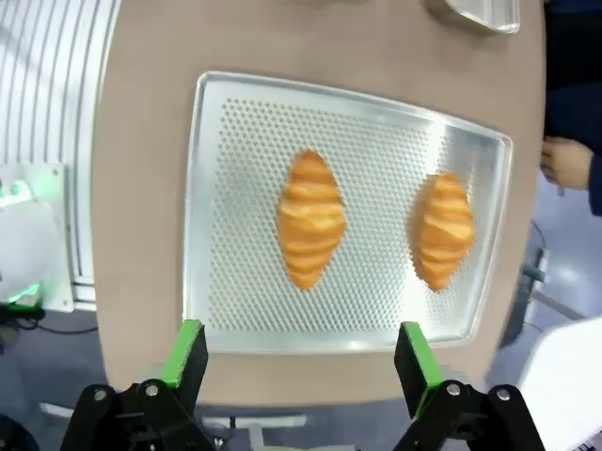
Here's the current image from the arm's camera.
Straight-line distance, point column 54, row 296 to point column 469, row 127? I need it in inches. Roughly 26.5 in in a straight line.
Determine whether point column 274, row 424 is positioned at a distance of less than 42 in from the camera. no
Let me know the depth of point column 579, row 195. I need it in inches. It's roughly 62.7 in from the lens.
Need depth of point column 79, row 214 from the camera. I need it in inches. I'd estimate 17.6 in.
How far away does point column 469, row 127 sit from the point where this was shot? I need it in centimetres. It's roughly 38.7 cm from the lens.
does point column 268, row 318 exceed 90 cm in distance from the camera no
